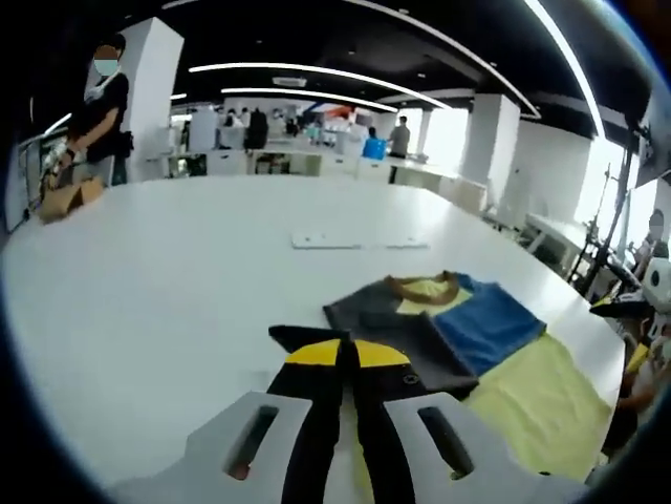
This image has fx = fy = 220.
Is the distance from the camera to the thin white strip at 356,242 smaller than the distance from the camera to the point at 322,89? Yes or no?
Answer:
yes
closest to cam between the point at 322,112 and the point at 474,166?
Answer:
the point at 474,166
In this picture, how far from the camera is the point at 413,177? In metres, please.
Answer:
about 3.08m
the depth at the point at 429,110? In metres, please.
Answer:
about 5.06m
